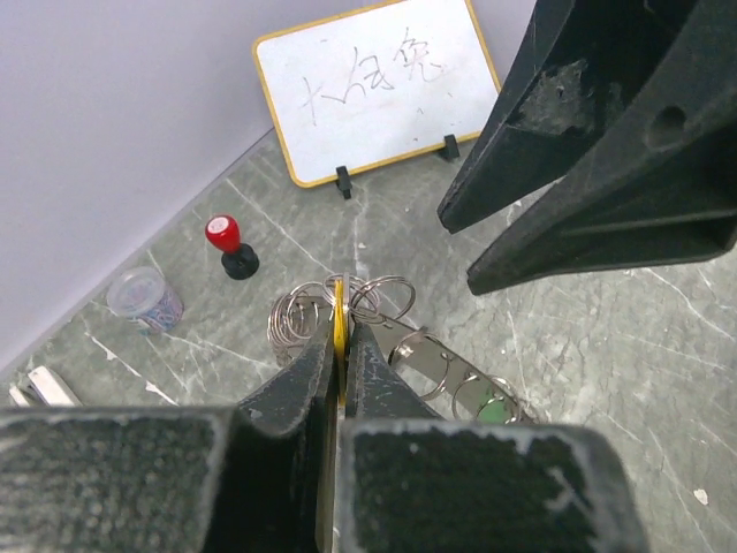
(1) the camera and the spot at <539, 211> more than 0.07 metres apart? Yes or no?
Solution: yes
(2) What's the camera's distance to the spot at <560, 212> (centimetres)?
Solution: 12.7 centimetres, roughly.
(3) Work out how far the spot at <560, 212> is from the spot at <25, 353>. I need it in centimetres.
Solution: Somewhere around 60.7 centimetres.
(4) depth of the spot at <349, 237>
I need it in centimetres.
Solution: The camera is 54.9 centimetres from the spot at <349, 237>.
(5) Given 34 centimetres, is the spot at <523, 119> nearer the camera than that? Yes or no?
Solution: yes
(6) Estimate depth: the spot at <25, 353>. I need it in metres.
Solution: Its depth is about 0.519 metres.
